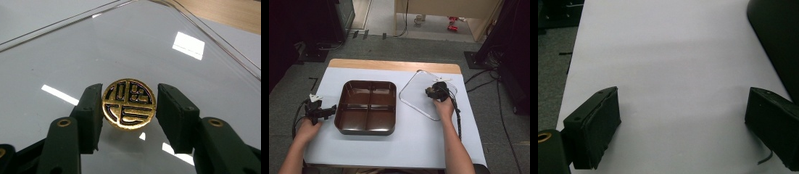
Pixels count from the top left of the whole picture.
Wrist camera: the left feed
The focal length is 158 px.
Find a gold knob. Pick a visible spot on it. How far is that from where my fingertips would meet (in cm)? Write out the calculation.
Where the fingertips would meet: pixel (129, 95), depth: about 11.2 cm
Gold knob: pixel (129, 104), depth: about 9.1 cm
Forward = object depth - fingertip depth = 9.1 - 11.2 = -2.1 cm
Right of the fingertips: about -0.2 cm
Down from the fingertips: about 0.4 cm
Straight-line distance = sqrt(forward^2 + right^2 + down^2) = sqrt((-2.1)^2 + (-0.2)^2 + 0.4^2) = 2.1 cm
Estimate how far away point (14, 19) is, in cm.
18.7
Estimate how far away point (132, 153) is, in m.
0.12
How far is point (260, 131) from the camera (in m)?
0.12
